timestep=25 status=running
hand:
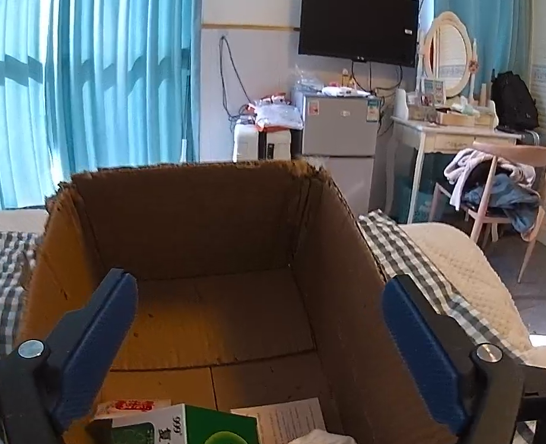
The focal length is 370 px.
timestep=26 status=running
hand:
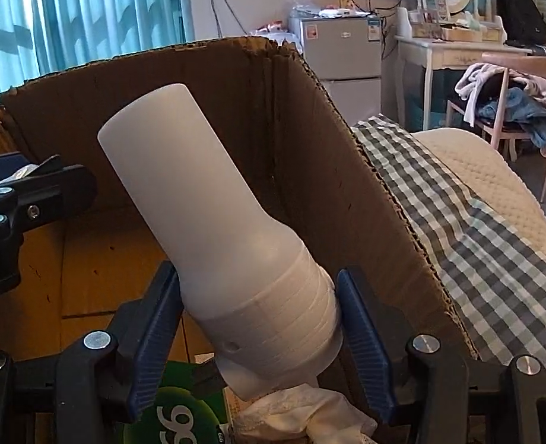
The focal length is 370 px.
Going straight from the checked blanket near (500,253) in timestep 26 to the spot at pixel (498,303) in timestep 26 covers 5.1 cm.
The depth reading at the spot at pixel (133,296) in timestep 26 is 28.1 cm.
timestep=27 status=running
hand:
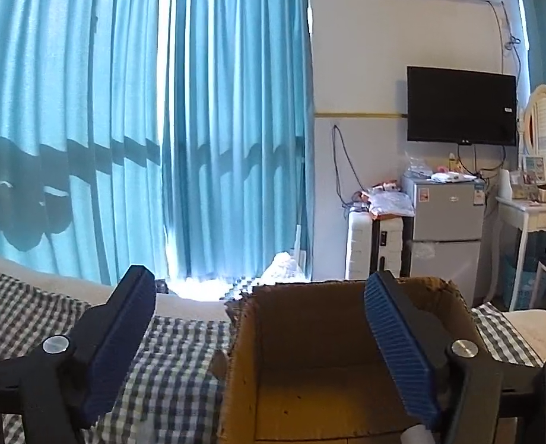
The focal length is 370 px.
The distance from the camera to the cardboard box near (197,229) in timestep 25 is 33.7 cm.
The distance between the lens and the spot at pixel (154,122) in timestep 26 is 9.4 cm.
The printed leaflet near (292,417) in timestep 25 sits 26.9 cm from the camera.
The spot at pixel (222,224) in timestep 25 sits 33.9 cm from the camera.
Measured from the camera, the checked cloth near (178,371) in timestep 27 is 45.7 cm away.
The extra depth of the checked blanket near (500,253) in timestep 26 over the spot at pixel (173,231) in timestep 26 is 16.3 cm.
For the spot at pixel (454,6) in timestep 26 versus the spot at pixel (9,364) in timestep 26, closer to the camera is the spot at pixel (9,364) in timestep 26.
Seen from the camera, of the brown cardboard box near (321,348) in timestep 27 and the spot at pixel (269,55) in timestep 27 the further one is the spot at pixel (269,55) in timestep 27.
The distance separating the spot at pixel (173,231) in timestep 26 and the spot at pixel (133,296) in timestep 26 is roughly 20.8 cm.
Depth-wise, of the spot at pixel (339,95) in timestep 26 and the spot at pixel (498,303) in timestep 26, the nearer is the spot at pixel (498,303) in timestep 26.
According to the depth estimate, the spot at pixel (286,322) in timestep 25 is 37.1 cm from the camera.
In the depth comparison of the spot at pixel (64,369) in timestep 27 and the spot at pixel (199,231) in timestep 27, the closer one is the spot at pixel (64,369) in timestep 27.
